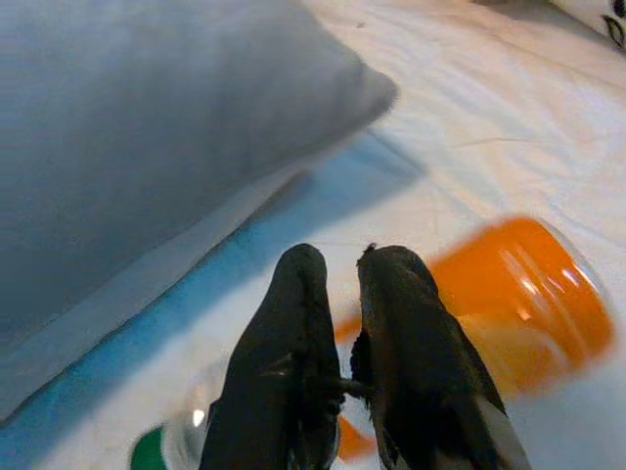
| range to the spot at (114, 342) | 202 millimetres |
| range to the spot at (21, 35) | 121 millimetres |
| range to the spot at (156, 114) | 133 millimetres |
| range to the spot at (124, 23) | 132 millimetres |
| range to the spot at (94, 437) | 182 millimetres |
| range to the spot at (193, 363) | 187 millimetres |
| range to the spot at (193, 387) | 181 millimetres |
